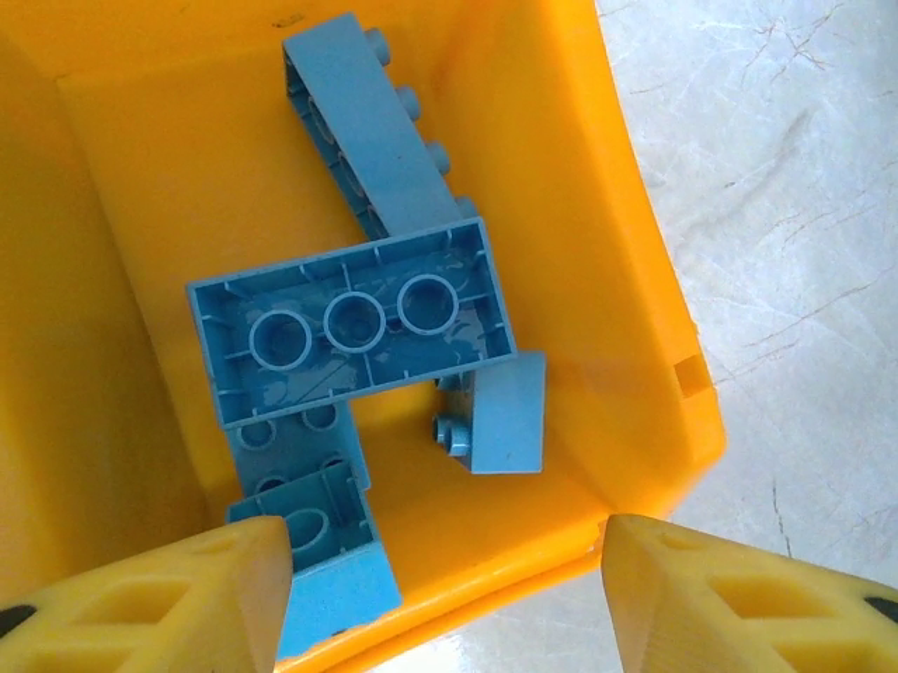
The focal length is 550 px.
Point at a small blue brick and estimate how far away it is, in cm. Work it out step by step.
Pixel: (282, 449)
Edge pixels: (238, 473), (359, 443)
Size in pixels = √((359 - 238)² + (473 - 443)²) = 125 px
Physical size ≈ 2.8 cm
Distance from the camera = focal length · physical size / size in pixels = 550 · 2.8 / 125 = 12.3 cm
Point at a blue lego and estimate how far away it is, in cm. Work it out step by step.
Pixel: (375, 316)
Edge pixels: (204, 358), (498, 285)
Size in pixels = √((498 - 204)² + (358 - 285)²) = 303 px
Physical size ≈ 6.1 cm
Distance from the camera = focal length · physical size / size in pixels = 550 · 6.1 / 303 = 11.1 cm
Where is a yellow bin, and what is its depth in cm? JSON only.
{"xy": [160, 167], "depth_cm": 15.3}
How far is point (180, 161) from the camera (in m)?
0.154
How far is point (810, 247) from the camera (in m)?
0.204
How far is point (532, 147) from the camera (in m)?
0.124
